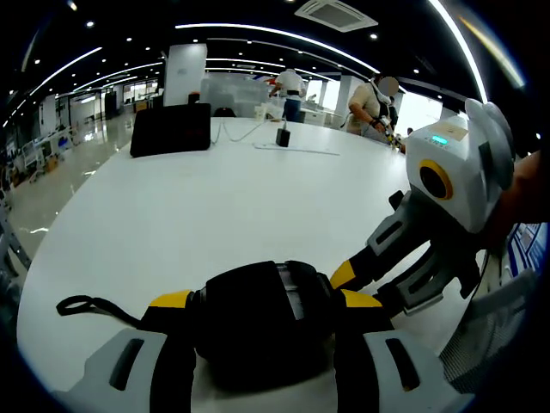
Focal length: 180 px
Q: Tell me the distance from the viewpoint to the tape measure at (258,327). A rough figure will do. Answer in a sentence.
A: The estimated depth of the tape measure at (258,327) from the camera is 7 cm.
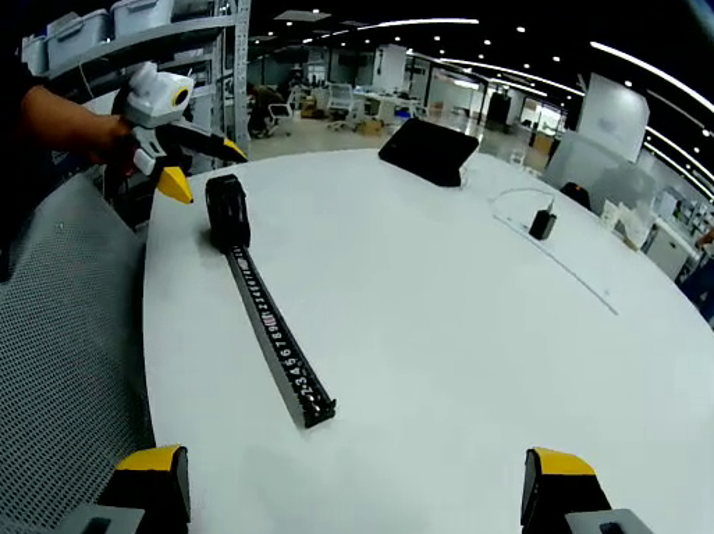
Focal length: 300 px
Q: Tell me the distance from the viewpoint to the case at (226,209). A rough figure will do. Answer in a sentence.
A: The estimated depth of the case at (226,209) from the camera is 33 cm.
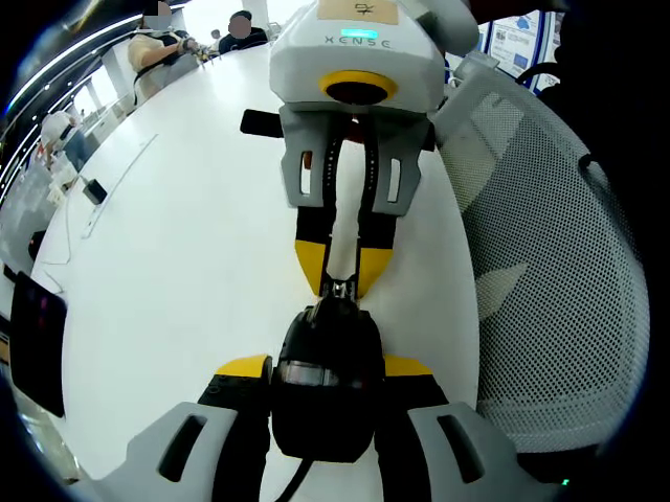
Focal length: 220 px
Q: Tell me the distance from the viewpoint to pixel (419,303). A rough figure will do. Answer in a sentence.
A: The estimated depth of pixel (419,303) from the camera is 18 cm.
